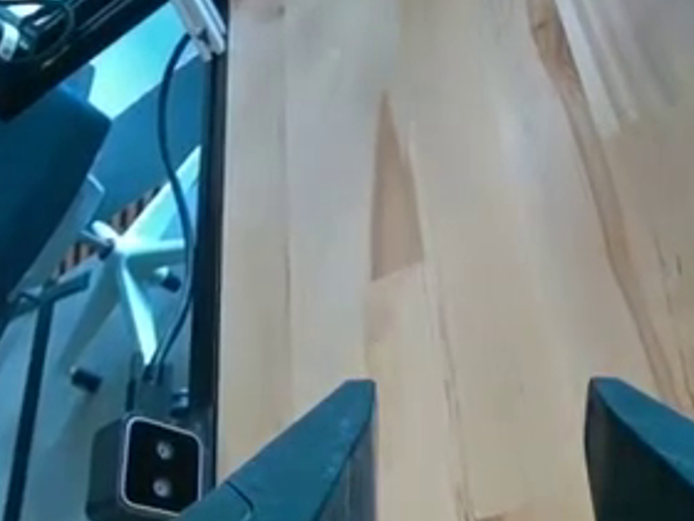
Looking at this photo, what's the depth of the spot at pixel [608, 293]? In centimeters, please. ~30.9 centimeters.
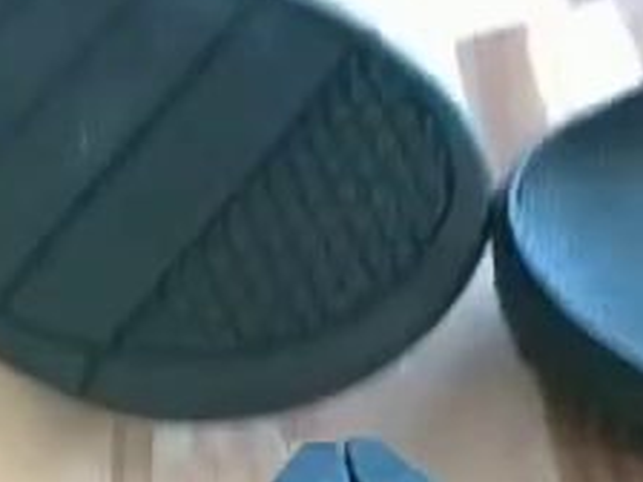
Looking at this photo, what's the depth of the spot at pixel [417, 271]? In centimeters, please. ~18.3 centimeters.
